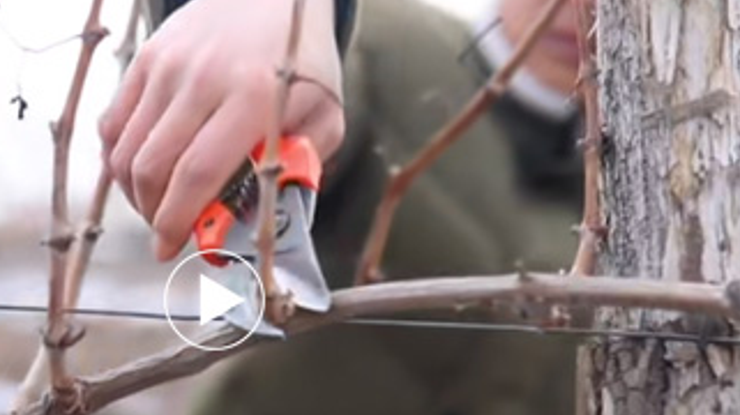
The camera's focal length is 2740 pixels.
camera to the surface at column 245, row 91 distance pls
1121 millimeters
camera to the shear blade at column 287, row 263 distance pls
1095 millimeters
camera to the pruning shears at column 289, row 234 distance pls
1095 millimeters
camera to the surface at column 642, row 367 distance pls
1050 millimeters
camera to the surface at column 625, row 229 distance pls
1072 millimeters
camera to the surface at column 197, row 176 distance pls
1114 millimeters
